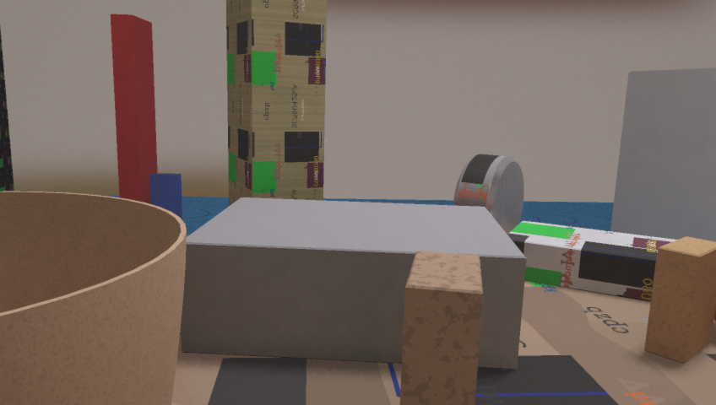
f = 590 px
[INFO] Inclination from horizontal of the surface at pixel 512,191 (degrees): 90
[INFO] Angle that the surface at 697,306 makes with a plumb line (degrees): 0
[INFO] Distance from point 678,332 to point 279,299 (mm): 212
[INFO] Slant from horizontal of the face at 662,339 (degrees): 90
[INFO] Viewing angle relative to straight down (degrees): 79
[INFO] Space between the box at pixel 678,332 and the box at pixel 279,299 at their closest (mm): 77
